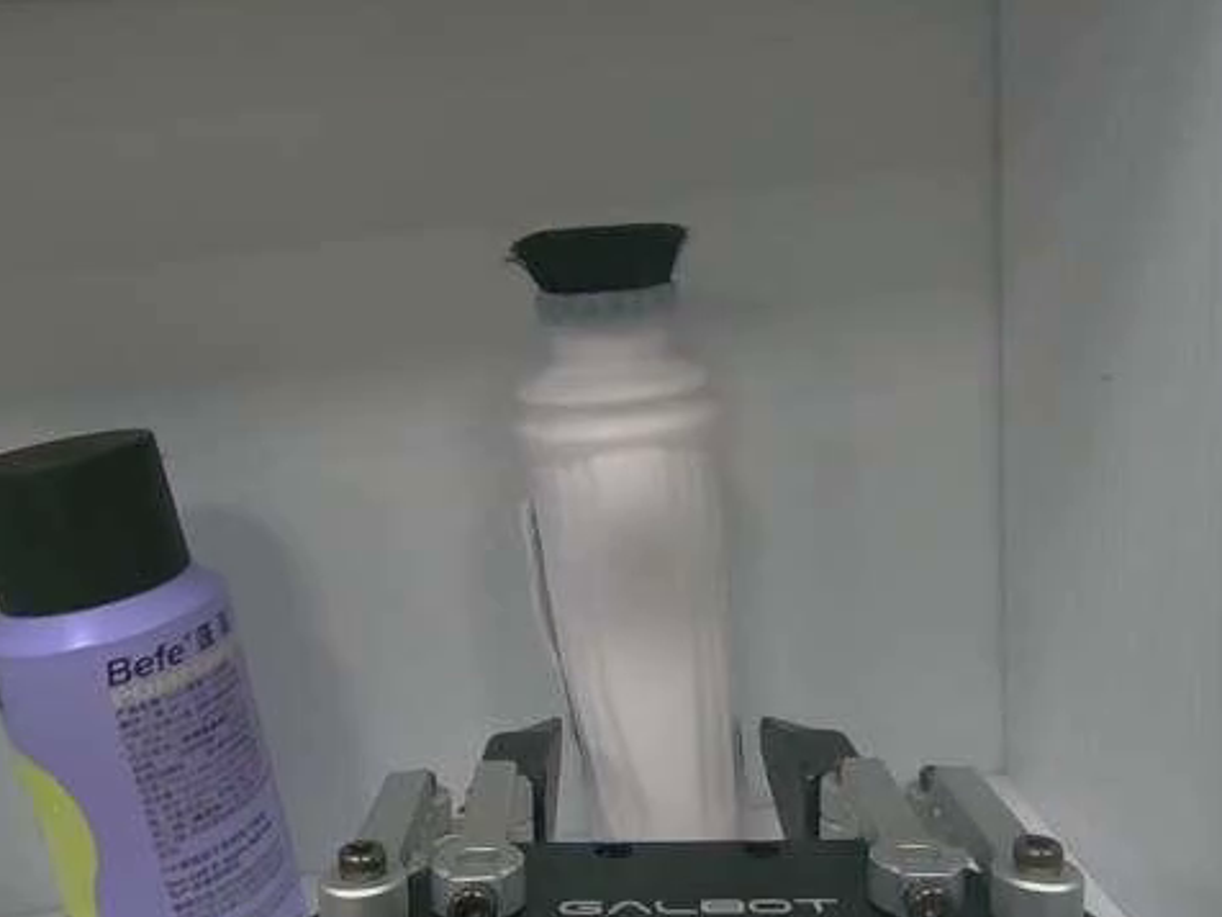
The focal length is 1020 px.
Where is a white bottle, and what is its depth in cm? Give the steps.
Position in the image: (617, 425)
Edge pixels: (532, 541), (719, 529)
Apparent size = √((719 − 532)² + (541 − 529)²) = 187 px
Real size ≈ 3.6 cm
Distance = focal length × real size ÷ apparent size = 1020 × 3.6 ÷ 187 = 19.6 cm
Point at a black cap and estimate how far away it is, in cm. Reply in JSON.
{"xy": [75, 520], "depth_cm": 18.0}
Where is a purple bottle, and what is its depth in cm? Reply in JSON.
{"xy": [114, 661], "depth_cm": 18.2}
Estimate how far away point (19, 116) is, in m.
0.209
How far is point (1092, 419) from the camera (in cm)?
19.5
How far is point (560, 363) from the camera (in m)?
0.182
